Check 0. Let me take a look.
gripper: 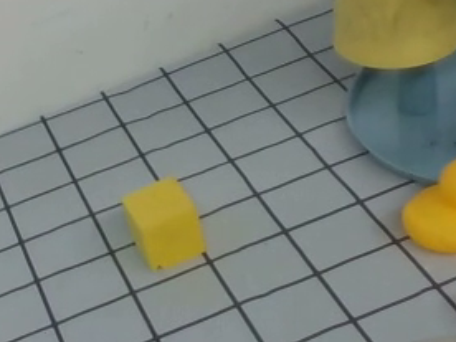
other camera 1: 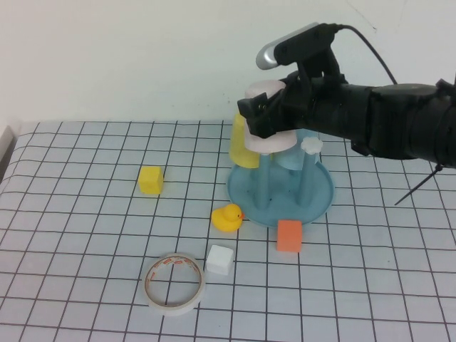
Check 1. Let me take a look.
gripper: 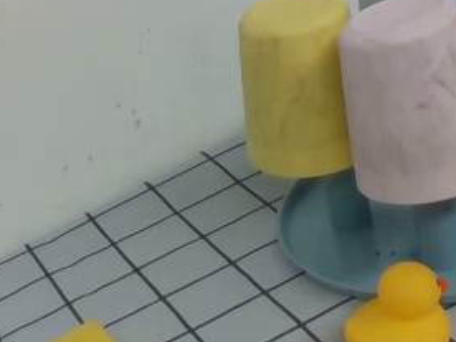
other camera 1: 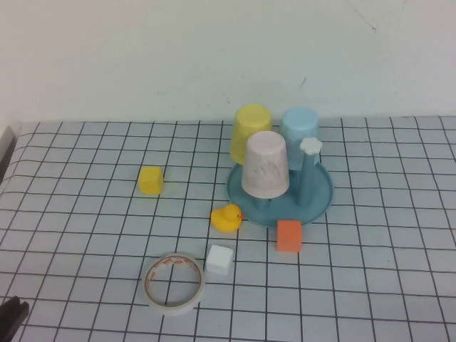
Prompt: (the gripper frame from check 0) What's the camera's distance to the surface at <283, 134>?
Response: 662 mm.

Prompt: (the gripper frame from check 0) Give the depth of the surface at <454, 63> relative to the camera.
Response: 653 mm.

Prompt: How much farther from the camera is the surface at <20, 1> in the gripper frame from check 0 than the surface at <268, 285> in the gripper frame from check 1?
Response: 91 mm.

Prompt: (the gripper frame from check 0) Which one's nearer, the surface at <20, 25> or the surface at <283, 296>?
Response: The surface at <283, 296>.

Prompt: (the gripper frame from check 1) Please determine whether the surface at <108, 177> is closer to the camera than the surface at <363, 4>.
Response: No.

